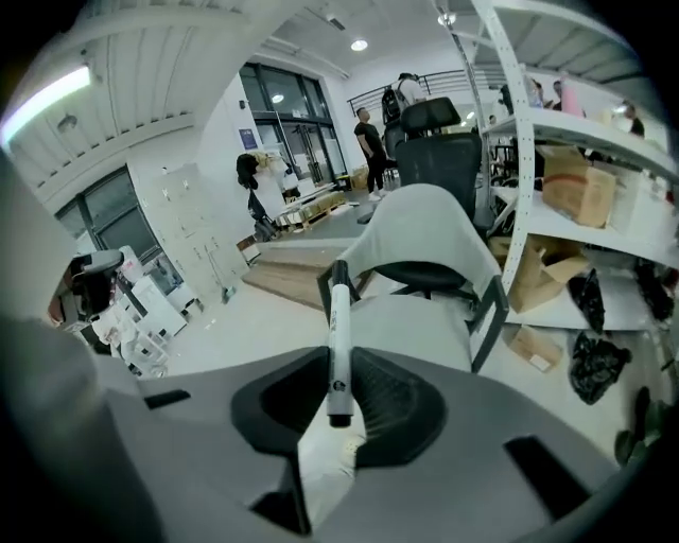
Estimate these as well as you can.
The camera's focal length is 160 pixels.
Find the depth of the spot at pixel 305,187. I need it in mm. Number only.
3315
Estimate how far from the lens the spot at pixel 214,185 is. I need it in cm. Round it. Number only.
203
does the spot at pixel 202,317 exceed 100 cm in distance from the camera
yep
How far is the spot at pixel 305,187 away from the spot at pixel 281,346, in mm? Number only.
3318
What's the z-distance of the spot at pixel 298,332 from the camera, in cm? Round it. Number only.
112
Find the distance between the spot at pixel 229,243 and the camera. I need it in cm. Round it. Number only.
212
